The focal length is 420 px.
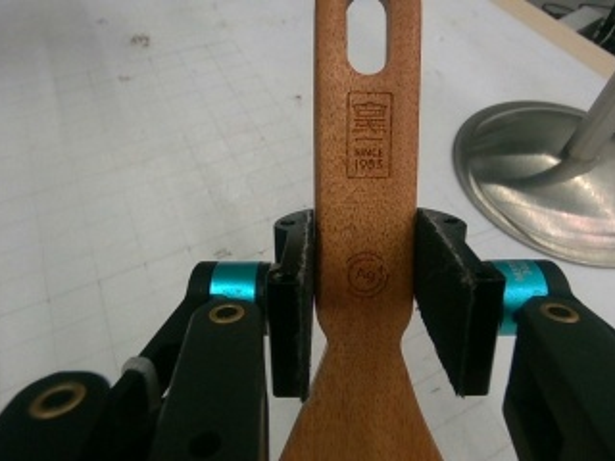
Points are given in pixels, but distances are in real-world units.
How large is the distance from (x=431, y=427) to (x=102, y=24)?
16.21 inches

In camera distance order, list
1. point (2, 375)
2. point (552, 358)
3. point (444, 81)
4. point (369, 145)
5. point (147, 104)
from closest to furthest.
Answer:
point (552, 358) → point (369, 145) → point (2, 375) → point (147, 104) → point (444, 81)

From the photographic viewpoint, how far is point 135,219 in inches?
9.62

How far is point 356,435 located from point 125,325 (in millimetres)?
153

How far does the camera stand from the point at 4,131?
0.952 ft

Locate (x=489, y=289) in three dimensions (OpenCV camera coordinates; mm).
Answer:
(30, 10, 68)

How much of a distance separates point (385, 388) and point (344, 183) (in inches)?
1.79

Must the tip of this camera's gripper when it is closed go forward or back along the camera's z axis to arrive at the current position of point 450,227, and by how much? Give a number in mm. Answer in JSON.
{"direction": "back", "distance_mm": 27}

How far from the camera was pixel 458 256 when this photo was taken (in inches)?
2.96

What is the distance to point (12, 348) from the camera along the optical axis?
0.653ft

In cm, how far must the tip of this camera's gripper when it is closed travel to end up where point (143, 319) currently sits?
13.9

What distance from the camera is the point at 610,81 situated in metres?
0.218

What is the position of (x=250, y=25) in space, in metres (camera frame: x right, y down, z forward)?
(-0.051, -0.186, 0.379)

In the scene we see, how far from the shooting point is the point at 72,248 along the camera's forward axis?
0.764ft

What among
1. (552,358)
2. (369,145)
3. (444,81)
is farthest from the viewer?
(444,81)

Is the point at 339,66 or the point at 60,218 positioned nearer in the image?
the point at 339,66

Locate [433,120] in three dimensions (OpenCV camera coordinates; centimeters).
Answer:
(9.2, -8.1, 30.1)

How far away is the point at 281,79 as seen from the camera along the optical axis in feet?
1.076

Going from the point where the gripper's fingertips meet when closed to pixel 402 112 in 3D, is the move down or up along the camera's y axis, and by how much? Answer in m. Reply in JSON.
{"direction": "up", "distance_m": 0.032}

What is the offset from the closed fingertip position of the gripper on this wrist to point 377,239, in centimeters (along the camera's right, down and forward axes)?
(0.2, -0.5, -2.3)

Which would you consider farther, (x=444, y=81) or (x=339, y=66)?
(x=444, y=81)

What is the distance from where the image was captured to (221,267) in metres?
0.082

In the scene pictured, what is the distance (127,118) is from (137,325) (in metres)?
0.163

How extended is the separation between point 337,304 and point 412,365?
0.390 ft

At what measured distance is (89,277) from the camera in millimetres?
222

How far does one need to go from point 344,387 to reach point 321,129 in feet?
0.184

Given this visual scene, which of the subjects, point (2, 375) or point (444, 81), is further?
point (444, 81)
